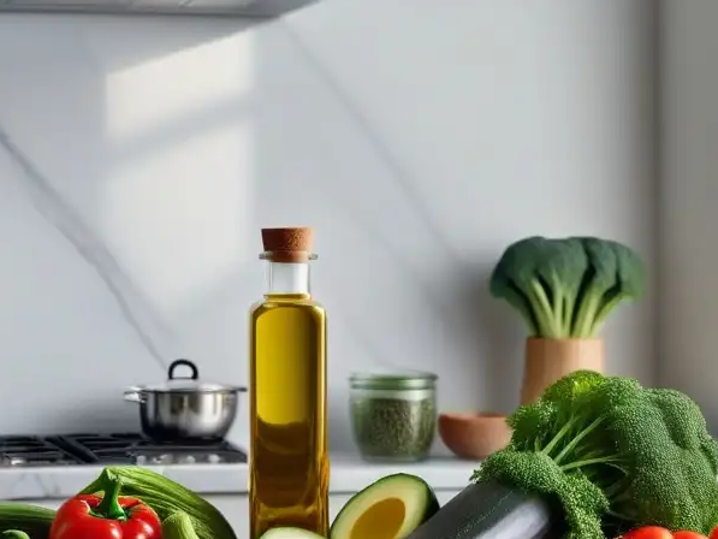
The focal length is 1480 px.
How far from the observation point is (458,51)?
3.50m

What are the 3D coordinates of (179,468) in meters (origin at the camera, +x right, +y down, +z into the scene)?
(-0.33, 0.36, 2.69)

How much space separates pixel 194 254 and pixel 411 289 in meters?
0.52

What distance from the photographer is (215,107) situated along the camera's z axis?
3319 mm

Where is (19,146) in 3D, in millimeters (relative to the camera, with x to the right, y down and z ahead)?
(-734, -267, 3177)

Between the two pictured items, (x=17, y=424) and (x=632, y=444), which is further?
(x=17, y=424)

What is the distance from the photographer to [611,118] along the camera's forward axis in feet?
11.9

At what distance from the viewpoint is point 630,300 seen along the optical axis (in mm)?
3443

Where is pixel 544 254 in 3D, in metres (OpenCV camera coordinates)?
(0.41, -0.03, 3.35)

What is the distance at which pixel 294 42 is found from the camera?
133 inches

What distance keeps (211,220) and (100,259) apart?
0.26 m

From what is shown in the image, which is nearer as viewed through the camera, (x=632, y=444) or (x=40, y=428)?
(x=632, y=444)

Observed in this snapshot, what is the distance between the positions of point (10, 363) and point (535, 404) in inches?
78.9

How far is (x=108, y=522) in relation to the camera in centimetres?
125

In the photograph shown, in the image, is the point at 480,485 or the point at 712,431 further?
the point at 712,431

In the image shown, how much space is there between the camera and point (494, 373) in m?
3.52

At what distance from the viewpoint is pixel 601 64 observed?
143 inches

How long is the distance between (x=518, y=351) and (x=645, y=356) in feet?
1.17

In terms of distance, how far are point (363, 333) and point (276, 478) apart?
215 centimetres

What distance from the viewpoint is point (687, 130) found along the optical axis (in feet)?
11.7

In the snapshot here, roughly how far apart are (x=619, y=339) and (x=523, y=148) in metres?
0.53
